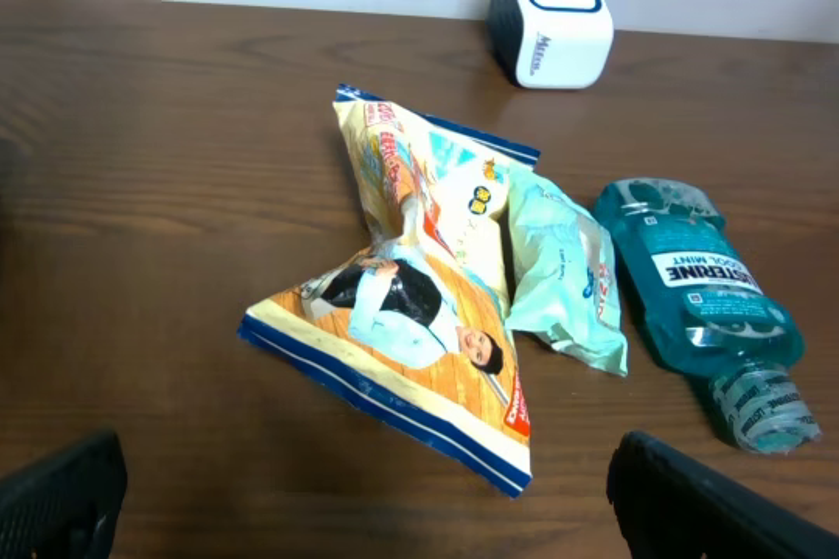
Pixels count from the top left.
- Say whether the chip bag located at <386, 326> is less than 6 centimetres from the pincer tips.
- no
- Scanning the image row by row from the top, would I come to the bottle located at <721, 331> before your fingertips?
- yes
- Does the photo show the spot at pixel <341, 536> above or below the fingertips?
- below
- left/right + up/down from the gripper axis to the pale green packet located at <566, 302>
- right: 9.7 centimetres; down: 4.4 centimetres
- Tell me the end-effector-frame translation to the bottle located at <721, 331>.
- right: 17.6 centimetres; down: 5.9 centimetres; forward: 14.0 centimetres
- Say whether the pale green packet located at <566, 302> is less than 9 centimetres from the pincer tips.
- no
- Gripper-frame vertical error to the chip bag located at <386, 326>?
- down: 3.0 centimetres
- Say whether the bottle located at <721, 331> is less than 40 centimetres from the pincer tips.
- yes
